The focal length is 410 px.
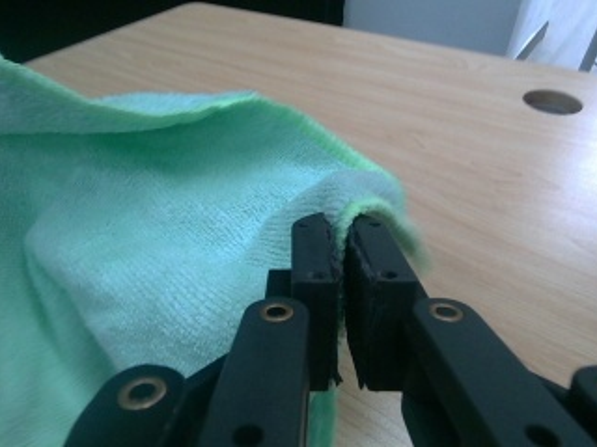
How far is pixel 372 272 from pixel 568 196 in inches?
10.30

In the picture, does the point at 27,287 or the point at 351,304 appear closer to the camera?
the point at 351,304

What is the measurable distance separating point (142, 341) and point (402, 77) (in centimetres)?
38.7

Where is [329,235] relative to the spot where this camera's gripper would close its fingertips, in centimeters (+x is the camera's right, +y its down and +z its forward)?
(-0.2, -0.4, -1.6)

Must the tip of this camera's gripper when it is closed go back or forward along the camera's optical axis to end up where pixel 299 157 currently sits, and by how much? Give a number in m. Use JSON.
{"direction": "forward", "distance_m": 0.054}

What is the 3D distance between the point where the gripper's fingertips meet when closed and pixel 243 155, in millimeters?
75

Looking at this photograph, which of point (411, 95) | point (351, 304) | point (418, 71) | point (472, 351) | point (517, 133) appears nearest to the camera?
point (472, 351)

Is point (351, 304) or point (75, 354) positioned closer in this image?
point (351, 304)

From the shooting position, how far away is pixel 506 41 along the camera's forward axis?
158.4 centimetres

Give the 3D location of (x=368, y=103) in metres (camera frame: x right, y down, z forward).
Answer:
(0.066, -0.114, 0.382)

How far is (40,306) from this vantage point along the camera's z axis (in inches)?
7.89

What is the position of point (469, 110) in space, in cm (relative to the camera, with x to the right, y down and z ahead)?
(15.4, -10.2, 36.4)

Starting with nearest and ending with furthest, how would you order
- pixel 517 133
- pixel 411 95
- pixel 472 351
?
pixel 472 351 → pixel 517 133 → pixel 411 95

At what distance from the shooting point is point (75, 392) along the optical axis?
7.05 inches

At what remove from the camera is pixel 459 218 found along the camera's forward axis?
0.862ft

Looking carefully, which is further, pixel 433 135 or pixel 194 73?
pixel 194 73

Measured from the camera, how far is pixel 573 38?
2.03 m

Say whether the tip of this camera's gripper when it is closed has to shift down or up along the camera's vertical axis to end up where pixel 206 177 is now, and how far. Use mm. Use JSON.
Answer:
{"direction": "up", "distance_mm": 25}

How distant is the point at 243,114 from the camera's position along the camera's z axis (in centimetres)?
16.6

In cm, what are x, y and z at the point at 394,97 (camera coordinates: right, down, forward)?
(9.2, -12.1, 38.8)

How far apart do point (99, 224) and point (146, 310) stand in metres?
0.06

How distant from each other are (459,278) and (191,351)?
17.1cm

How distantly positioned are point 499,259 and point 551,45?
7.439ft

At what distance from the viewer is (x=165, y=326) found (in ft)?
0.38

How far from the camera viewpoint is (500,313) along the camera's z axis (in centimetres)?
21.0

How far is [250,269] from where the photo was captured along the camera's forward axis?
12.4 cm

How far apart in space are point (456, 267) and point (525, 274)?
0.04 m
